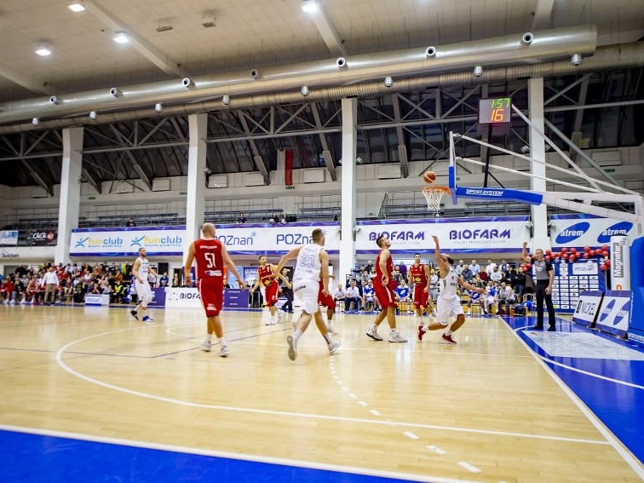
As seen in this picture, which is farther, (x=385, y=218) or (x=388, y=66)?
(x=385, y=218)

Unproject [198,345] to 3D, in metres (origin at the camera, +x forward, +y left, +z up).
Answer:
(7.67, 2.14, -1.80)

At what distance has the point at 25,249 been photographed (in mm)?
28124

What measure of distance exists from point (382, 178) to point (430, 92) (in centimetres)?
579

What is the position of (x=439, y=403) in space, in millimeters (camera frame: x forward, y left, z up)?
(3912, -1036, -1431)

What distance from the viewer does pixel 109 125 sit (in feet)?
97.1

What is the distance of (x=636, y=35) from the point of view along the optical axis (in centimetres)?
1869

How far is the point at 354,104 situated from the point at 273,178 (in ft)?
30.4

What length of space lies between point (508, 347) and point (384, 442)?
5806mm

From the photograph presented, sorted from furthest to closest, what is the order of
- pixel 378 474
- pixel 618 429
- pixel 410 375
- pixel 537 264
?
1. pixel 537 264
2. pixel 410 375
3. pixel 618 429
4. pixel 378 474

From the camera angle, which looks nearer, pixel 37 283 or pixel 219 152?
pixel 37 283

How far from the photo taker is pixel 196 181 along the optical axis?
23.7 meters

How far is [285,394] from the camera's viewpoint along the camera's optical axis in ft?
13.5

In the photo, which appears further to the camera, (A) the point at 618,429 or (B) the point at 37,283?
(B) the point at 37,283

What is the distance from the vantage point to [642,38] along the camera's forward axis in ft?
61.1

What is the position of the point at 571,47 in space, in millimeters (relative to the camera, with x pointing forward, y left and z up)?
(16431, -9269, 7225)

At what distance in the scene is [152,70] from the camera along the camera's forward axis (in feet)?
76.4

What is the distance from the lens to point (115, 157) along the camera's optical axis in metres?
31.8

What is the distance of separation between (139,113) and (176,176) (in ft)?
30.1

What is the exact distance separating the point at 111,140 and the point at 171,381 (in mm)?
28816

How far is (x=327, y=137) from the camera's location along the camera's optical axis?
26.8 m

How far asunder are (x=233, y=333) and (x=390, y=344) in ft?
11.9

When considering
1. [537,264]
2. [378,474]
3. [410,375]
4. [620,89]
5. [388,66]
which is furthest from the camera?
[620,89]
